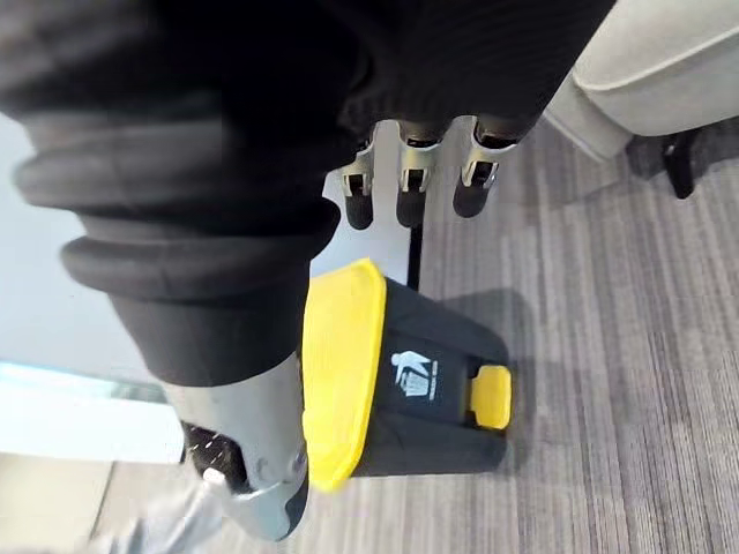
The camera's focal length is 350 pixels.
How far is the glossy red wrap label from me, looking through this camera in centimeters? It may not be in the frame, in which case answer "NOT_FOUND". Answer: NOT_FOUND
Camera distance of the surface at (x=674, y=412) in centimeters? Answer: Approx. 47.9 centimeters
